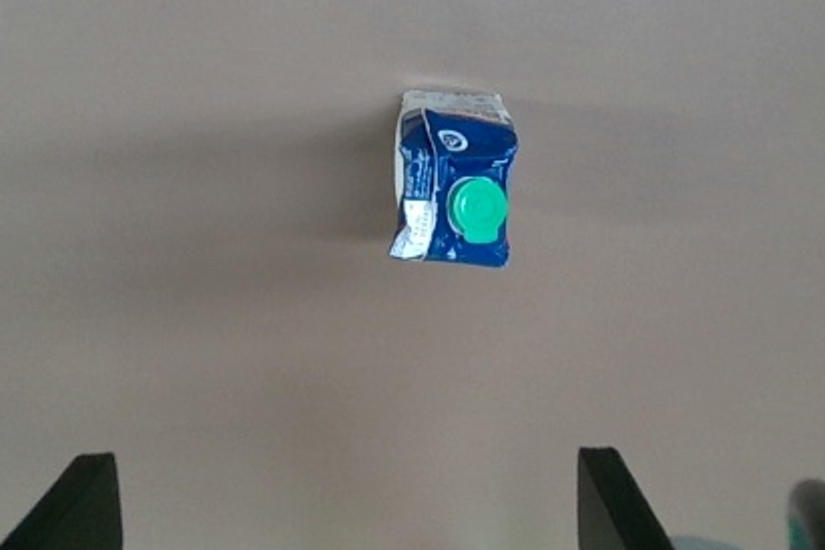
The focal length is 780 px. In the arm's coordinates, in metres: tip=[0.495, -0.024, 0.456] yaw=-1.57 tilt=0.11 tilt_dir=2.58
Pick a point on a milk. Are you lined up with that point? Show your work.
Milk: pixel (454, 205)
Going straight down, the gripper lands at: (403, 189)
Gap right in the picture ≈ 0.028 m
Gap up in the picture ≈ -0.009 m
Picture right, in the arm's axes = (cos(yaw), sin(yaw)) = (cos(-1.57), sin(-1.57)) = (0.001, -1.000)
Picture up, in the arm's axes = (-sin(yaw), cos(yaw)) = (1.000, 0.001)
Move = gap right * picture right + gap up * picture up = 0.028 * (0.001, -1.000) + (-0.009) * (1.000, 0.001) = (-0.009, -0.028) m
New position = tip + move = (0.495, -0.024) + (-0.009, -0.028) = (0.486, -0.052) m
Length of the move = sqrt((-0.009)^2 + (-0.028)^2) = 0.029 m
Lined up (within 0.02 m)? 0.029 >= 0.02, so no
